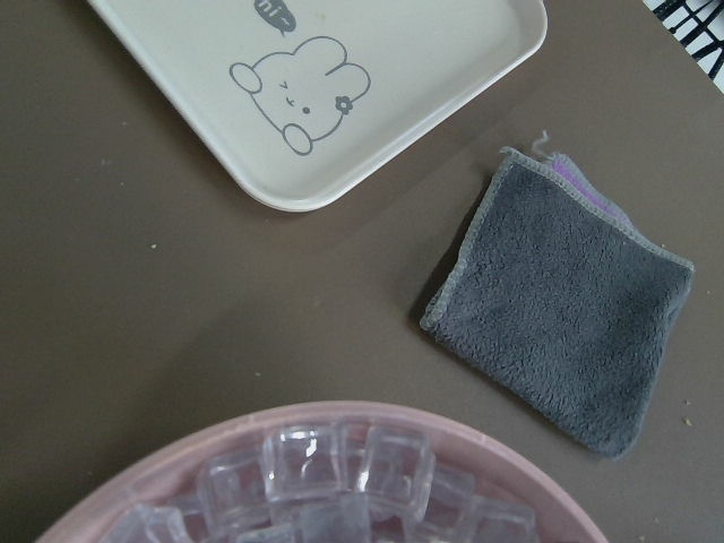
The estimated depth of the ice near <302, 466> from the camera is 17.1 centimeters.
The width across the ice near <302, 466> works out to 2.4 centimeters.
